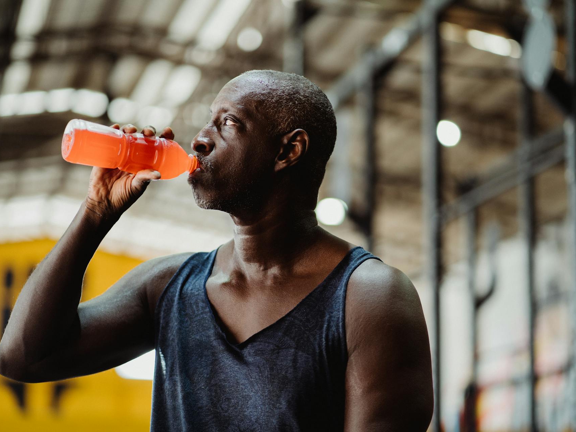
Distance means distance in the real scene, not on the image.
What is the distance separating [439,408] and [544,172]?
9395 mm

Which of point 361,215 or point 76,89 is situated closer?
point 361,215

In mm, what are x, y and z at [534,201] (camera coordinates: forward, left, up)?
(6216, -2127, 127)

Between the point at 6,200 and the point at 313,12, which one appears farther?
the point at 6,200

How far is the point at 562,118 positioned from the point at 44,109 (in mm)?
8916

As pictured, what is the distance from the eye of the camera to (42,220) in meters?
17.8

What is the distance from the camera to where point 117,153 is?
1414mm

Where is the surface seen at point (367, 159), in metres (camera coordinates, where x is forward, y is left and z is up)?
(6.90, -0.77, 0.54)

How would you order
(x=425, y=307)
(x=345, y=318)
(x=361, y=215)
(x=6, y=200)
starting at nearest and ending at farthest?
(x=345, y=318), (x=361, y=215), (x=425, y=307), (x=6, y=200)

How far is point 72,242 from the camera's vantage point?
1.36 metres

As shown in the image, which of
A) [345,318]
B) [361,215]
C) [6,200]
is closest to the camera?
[345,318]

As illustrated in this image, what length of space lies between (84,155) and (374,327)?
641 mm

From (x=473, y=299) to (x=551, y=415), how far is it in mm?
1398

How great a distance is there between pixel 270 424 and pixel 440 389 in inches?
160

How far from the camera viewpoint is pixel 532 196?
6.14 m

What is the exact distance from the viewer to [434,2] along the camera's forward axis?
5.50m

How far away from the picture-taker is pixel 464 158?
13.8 meters

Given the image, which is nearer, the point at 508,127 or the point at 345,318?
the point at 345,318

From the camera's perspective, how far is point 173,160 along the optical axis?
4.77 ft

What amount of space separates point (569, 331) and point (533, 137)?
223 cm

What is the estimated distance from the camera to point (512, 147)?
13.2 m

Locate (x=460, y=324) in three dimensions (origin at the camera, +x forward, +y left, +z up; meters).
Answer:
(13.85, -3.32, -2.09)

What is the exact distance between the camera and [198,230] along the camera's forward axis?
19.3 meters
